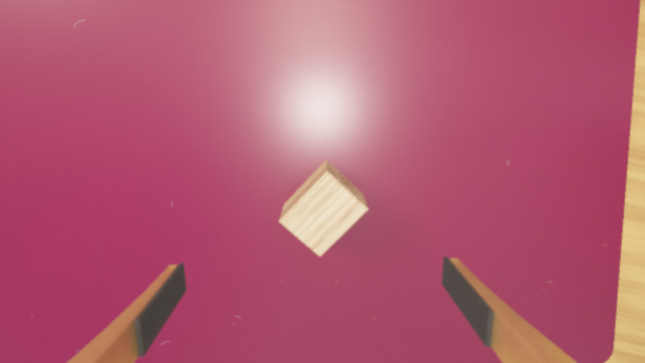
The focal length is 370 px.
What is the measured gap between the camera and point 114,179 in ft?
0.715

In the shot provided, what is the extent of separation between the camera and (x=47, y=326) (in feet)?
0.795

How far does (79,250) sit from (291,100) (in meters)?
0.160

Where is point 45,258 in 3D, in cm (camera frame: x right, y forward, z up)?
(-17.2, 23.0, -4.8)

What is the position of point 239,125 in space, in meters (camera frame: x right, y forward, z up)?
(-0.047, 0.211, 0.032)

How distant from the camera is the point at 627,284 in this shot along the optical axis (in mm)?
239

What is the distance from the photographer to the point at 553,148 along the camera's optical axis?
0.705 feet

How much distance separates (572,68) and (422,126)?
0.278 ft

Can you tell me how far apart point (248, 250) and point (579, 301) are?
21.2cm

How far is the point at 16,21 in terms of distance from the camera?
0.644ft

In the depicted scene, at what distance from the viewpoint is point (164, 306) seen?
110mm

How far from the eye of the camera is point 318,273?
23.4 cm

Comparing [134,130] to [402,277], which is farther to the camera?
[402,277]

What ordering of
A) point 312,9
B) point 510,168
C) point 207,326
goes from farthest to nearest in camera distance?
1. point 207,326
2. point 510,168
3. point 312,9

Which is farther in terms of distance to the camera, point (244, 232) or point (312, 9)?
point (244, 232)

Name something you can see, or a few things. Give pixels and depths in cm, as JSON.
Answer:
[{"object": "block", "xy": [323, 209], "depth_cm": 19.0}]

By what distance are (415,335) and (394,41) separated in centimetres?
18.2

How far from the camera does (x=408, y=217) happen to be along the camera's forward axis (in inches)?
8.86
